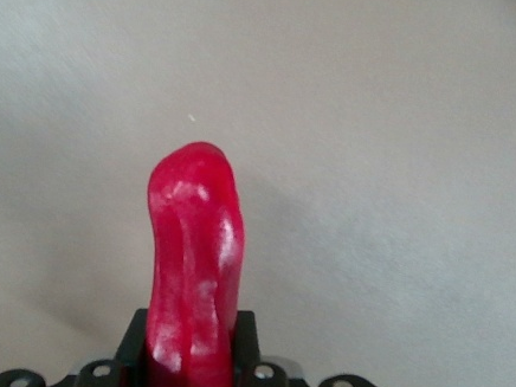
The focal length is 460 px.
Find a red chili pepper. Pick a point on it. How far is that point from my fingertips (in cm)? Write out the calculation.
Where the fingertips would meet: at (193, 354), depth ≈ 16.4 cm
Red chili pepper: at (193, 205), depth ≈ 12.2 cm
Forward = object depth - fingertip depth = 12.2 - 16.4 = -4.2 cm
Right of the fingertips ≈ 0.3 cm
Down from the fingertips ≈ -5.6 cm
Total distance = √(forward² + right² + down²) = √((-4.2)² + 0.3² + (-5.6)²) = 7.0 cm
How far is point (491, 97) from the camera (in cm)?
27.4
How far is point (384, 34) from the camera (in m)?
0.261
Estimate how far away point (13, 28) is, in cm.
23.5
